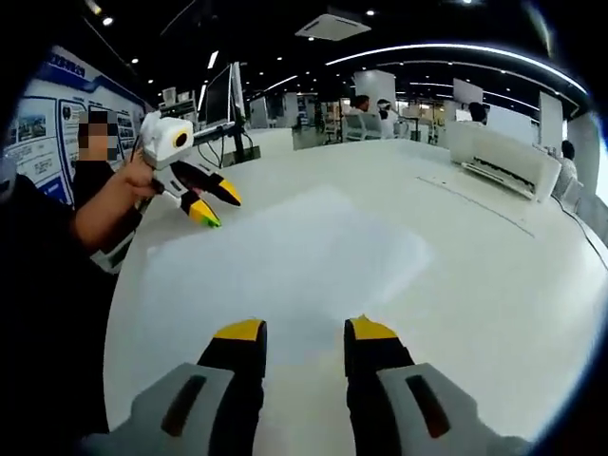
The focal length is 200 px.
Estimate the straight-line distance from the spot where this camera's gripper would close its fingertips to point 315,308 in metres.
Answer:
0.017

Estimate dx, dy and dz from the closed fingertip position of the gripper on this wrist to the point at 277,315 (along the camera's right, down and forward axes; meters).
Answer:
(-0.032, 0.009, 0.013)

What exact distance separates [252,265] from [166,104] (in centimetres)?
522.0

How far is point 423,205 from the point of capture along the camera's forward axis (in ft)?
0.877

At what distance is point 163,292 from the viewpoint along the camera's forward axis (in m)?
0.162

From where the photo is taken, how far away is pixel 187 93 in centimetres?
326.7

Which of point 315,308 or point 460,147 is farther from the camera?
point 460,147

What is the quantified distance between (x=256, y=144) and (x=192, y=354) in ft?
6.688

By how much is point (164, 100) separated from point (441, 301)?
540.2 centimetres

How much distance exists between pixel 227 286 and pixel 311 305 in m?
0.079

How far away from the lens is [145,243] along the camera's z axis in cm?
24.6

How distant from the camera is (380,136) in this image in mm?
2670

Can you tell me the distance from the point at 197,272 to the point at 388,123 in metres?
3.253

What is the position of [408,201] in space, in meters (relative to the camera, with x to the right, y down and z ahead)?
(0.161, -0.045, 0.281)

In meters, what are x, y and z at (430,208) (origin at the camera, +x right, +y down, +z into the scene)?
(0.191, -0.034, 0.259)

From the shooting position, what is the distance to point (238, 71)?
2.512 meters

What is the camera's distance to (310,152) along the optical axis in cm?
64.4

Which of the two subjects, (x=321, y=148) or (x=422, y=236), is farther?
(x=321, y=148)

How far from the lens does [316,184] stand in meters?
0.367

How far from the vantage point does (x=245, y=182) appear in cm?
42.2

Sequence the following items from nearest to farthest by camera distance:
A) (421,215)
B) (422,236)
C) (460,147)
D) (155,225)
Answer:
(422,236) → (421,215) → (155,225) → (460,147)

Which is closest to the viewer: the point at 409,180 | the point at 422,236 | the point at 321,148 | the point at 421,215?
the point at 422,236

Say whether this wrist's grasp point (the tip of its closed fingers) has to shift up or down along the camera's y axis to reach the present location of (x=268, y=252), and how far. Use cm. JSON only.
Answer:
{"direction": "up", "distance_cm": 3.3}

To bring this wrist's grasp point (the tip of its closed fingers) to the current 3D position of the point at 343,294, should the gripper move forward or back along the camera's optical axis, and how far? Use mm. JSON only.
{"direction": "forward", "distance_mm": 26}

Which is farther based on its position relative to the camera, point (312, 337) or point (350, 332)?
point (312, 337)

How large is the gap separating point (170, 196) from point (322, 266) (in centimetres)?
22.9

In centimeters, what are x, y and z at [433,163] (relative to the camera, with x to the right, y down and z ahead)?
(38.8, -20.2, 48.8)
